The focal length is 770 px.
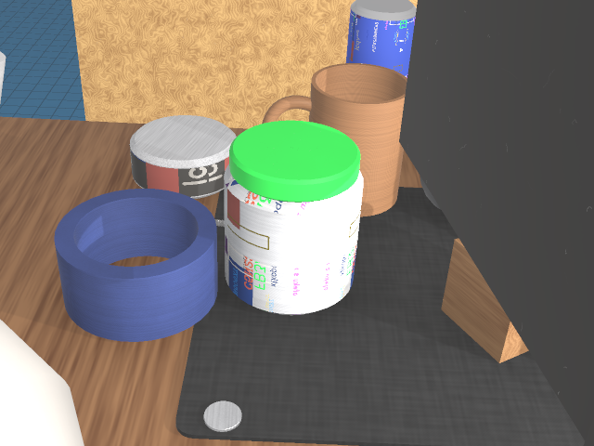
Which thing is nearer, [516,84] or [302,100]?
[516,84]

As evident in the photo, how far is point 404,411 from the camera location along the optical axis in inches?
16.86

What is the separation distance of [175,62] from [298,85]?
0.165 meters

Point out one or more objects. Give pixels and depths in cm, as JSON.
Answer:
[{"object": "can", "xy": [181, 155], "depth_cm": 58.6}, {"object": "jar", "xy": [291, 216], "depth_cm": 44.3}, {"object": "coin", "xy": [223, 416], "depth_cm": 41.6}]

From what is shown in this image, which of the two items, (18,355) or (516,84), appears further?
(516,84)

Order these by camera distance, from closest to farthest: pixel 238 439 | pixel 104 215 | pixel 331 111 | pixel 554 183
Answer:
pixel 554 183
pixel 238 439
pixel 104 215
pixel 331 111

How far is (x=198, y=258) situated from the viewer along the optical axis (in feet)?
1.500

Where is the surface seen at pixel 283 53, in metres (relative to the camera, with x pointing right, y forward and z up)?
(-0.018, 1.008, 0.221)

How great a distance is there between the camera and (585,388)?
0.892ft

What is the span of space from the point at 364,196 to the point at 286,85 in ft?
1.593

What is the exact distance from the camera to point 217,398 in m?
0.430

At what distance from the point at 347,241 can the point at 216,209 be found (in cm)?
15.1

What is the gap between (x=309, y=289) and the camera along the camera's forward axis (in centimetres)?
47.5

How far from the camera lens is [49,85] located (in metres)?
2.386

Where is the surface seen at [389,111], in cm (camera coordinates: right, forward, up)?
(6.5, 54.6, 7.9)

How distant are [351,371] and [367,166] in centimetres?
17.3

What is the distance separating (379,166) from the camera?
570 millimetres

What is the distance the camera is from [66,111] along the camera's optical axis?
2.247m
